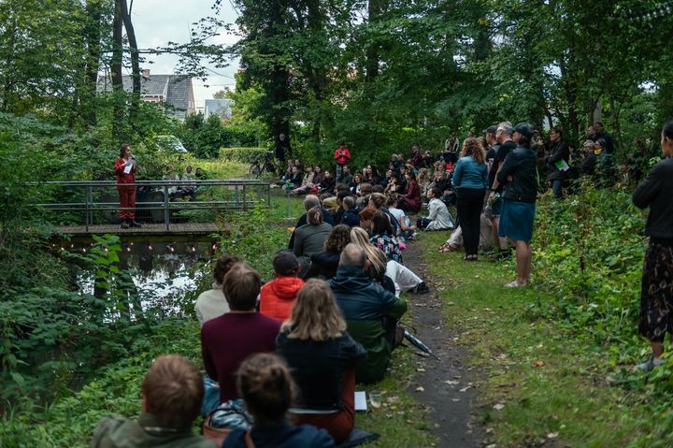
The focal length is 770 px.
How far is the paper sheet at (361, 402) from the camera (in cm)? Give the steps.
Edges: (360, 391), (361, 411)
Physical size: about 15.9 cm
Size in pixels = sqrt((361 - 360)^2 + (411 - 391)^2) = 20 px
Distance from the camera = focal length * physical size / size in pixels = 770 * 15.9 / 20 = 612.1 cm
